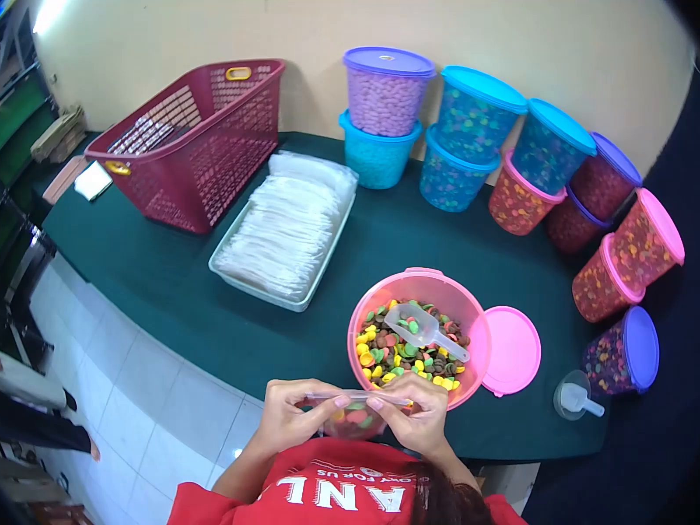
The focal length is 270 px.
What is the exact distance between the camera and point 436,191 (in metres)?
0.680

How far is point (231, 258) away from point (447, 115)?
56.0 cm

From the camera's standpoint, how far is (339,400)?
9.16 inches

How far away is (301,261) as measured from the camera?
494mm

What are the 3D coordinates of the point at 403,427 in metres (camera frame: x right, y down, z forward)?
(0.054, 0.161, 0.222)

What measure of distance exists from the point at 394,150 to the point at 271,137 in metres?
0.411

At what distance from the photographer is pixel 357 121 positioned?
0.581m

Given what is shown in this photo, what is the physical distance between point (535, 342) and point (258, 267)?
0.636 m

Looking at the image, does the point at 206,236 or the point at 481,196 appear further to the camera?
the point at 481,196

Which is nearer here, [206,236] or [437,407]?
[437,407]

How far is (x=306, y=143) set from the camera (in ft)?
2.757

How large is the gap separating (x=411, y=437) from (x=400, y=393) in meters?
0.050

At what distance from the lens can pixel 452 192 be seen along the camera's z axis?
653 millimetres

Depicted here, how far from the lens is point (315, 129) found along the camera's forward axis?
855 millimetres

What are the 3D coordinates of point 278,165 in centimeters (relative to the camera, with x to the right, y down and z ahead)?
(-16.9, -23.2, 59.8)

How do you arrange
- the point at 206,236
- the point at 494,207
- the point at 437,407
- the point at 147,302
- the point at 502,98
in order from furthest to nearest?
the point at 494,207
the point at 206,236
the point at 147,302
the point at 502,98
the point at 437,407

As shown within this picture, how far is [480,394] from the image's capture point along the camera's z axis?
46.8 centimetres

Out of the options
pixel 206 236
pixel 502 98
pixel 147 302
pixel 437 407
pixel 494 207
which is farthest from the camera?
pixel 494 207

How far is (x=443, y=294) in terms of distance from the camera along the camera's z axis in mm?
468

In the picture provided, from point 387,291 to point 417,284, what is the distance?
60 mm

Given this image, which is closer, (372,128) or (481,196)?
(372,128)

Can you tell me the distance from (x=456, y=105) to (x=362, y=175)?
0.327 meters

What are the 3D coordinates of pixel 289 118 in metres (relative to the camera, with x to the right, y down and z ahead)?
(-0.207, -0.507, 0.830)
